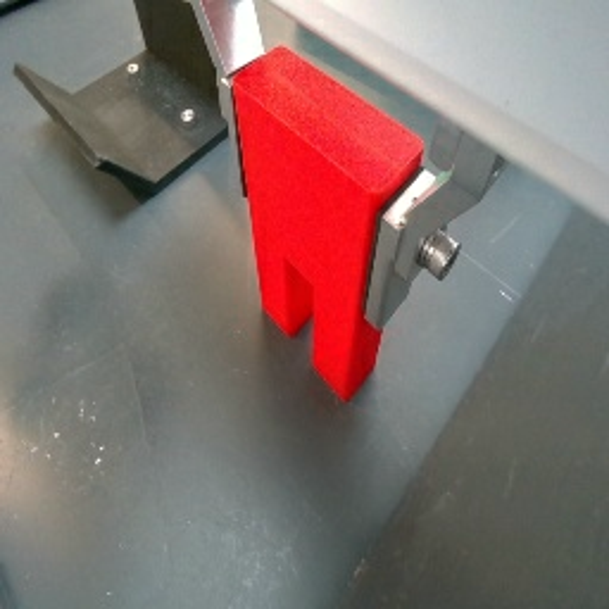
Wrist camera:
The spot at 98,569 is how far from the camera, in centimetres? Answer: 15.2
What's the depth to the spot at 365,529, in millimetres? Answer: 155
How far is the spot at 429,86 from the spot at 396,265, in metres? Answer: 0.045
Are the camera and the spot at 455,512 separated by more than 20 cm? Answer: no
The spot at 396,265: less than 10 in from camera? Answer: yes
